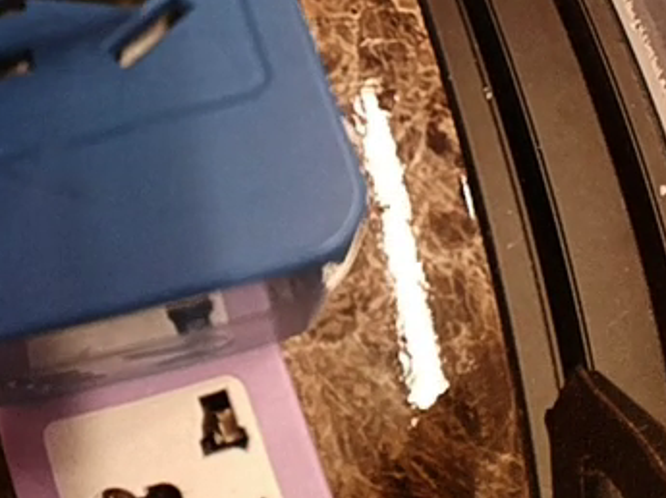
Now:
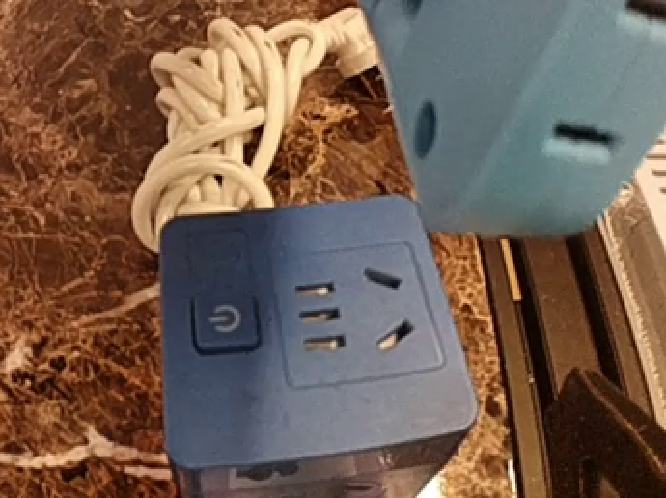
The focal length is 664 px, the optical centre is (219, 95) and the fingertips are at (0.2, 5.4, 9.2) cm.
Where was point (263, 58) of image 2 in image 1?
out of view
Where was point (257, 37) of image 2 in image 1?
out of view
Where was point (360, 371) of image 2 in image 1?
[78, 120]
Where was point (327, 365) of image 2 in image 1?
[3, 116]
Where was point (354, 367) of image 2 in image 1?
[65, 113]
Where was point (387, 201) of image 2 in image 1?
out of view
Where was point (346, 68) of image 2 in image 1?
out of view
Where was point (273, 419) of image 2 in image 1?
out of view
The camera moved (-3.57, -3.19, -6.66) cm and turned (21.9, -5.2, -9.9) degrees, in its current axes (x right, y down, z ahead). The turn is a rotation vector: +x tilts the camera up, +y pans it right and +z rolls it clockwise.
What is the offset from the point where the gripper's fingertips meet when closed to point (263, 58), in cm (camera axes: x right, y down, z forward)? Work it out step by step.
Match in image 1: out of view, so can't triangulate
Estimated depth ≈ 26.3 cm
Right of the camera = (x - centre x) × depth / focal length = (263 - 219) × 26.3 / 664 = 1.7 cm
Down from the camera = (y - centre y) × depth / focal length = (58 - 95) × 26.3 / 664 = -1.5 cm
From the fingertips = (right, down, depth) - fingertips = (1.7, -1.5, 26.3) - (0.2, 5.4, 9.2) = (1.5, -6.9, 17.1) cm
Between the fingers? no
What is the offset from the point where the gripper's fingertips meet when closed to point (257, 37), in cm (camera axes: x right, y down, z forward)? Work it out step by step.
Match in image 1: out of view, so can't triangulate
Estimated depth ≈ 27.0 cm
Right of the camera = (x - centre x) × depth / focal length = (257 - 219) × 27.0 / 664 = 1.5 cm
Down from the camera = (y - centre y) × depth / focal length = (37 - 95) × 27.0 / 664 = -2.4 cm
From the fingertips = (right, down, depth) - fingertips = (1.5, -2.4, 27.0) - (0.2, 5.4, 9.2) = (1.3, -7.8, 17.8) cm
Between the fingers? no
